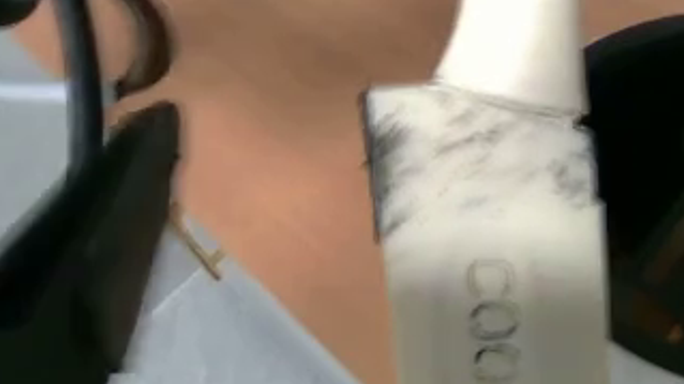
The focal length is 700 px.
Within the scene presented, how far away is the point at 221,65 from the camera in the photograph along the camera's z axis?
0.647 meters

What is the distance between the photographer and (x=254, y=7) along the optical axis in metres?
0.685

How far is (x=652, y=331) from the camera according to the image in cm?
20.1

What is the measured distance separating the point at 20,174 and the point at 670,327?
110.0 cm

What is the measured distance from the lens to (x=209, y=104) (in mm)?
619

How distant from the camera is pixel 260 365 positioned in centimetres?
140.5

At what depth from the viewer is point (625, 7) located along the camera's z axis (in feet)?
1.791

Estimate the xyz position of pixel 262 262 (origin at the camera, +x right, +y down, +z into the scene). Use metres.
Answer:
(-0.055, 0.049, 0.504)

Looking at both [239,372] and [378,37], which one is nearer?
[378,37]

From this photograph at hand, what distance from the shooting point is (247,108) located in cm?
60.2

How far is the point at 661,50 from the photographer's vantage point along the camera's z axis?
25.1 cm

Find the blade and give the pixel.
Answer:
(489,286)

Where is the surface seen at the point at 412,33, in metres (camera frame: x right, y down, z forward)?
(0.062, -0.138, 0.601)

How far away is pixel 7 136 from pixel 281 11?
0.619 metres

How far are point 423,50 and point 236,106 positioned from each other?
0.546 ft

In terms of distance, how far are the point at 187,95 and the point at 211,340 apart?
0.937 meters
